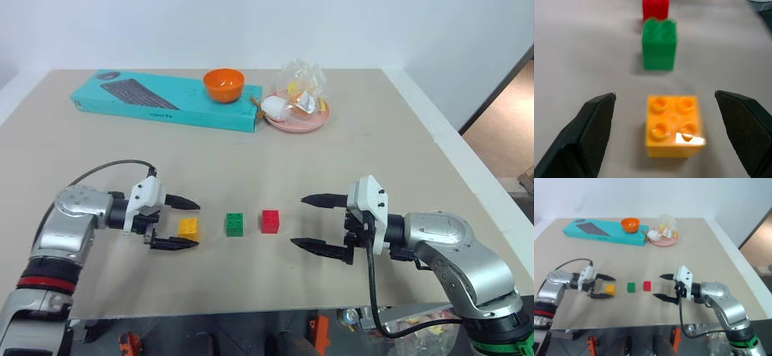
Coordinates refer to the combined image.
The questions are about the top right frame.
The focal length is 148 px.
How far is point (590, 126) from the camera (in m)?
0.063
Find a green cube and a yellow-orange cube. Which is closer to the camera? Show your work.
Green cube: pixel (659, 44), depth ≈ 12.8 cm
Yellow-orange cube: pixel (673, 126), depth ≈ 8.6 cm
Compare the depths: 8.6 < 12.8
Closer: yellow-orange cube
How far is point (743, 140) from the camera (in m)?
0.072
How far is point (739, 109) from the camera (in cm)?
7.5
